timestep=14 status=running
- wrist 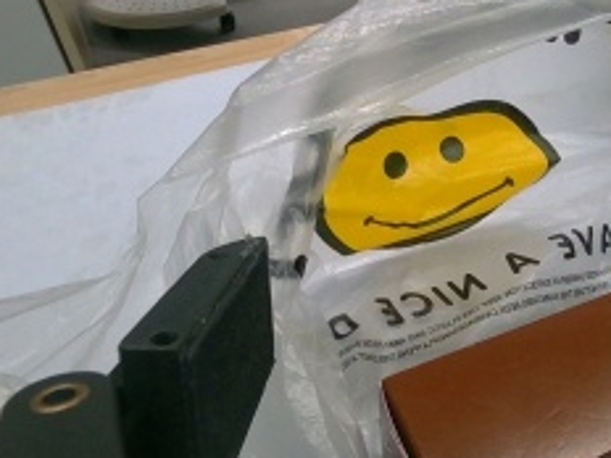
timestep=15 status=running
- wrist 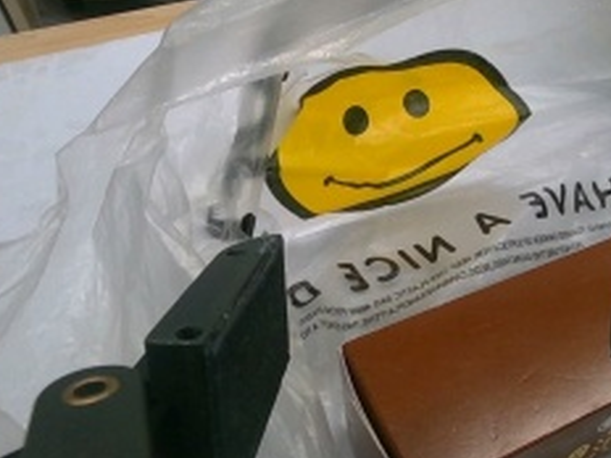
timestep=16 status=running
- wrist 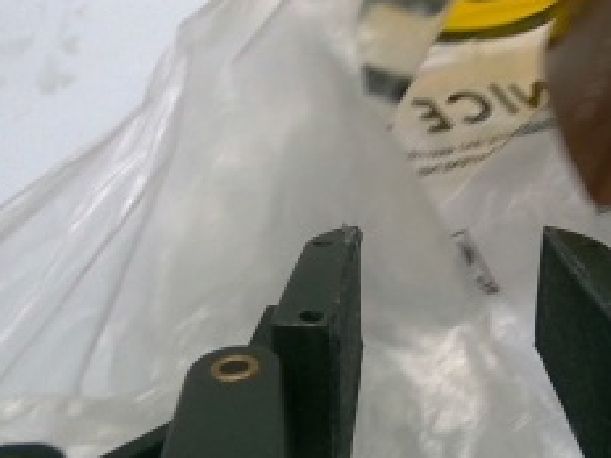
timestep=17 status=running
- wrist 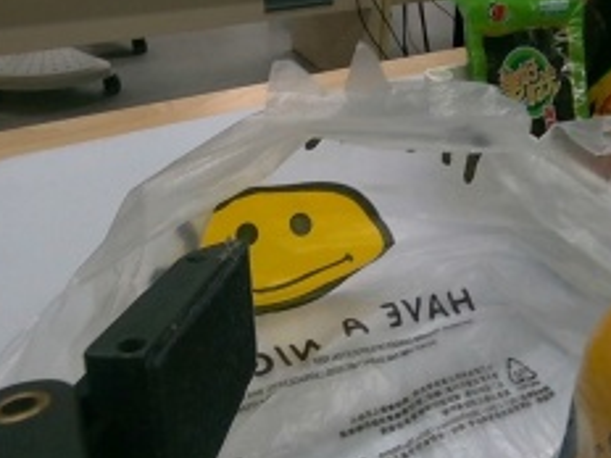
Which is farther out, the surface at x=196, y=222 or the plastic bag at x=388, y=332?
The plastic bag at x=388, y=332, I'd say.
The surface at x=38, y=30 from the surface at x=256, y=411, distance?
Somewhere around 133.7 cm.
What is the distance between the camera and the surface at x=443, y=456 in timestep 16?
10.1 cm, roughly.
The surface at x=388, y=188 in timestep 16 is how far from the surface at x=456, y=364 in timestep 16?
roughly 6.5 cm
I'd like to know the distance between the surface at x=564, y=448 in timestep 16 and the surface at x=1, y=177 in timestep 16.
It's about 18.1 cm.
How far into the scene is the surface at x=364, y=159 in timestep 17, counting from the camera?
Close to 28.2 cm.
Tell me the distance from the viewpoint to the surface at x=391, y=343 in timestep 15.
I'd estimate 15.8 cm.
